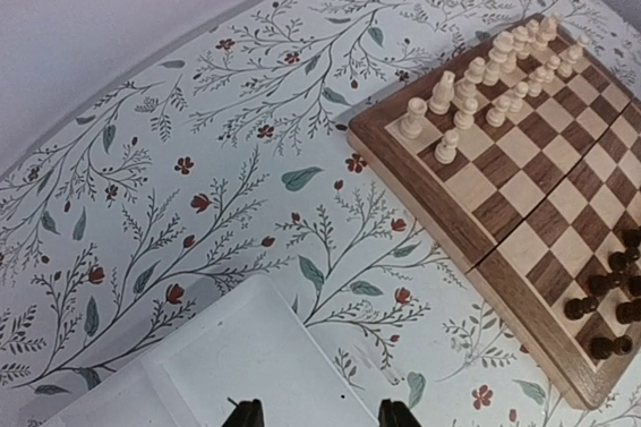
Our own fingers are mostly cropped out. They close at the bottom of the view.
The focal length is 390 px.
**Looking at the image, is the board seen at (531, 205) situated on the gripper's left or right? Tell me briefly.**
From what I can see, right.

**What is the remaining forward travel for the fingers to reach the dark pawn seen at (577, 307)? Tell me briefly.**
0.110 meters ahead.

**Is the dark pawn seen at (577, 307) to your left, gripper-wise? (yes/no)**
No

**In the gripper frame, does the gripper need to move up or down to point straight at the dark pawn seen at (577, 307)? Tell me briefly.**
Go down.

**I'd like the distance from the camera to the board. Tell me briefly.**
The camera is 0.258 meters from the board.

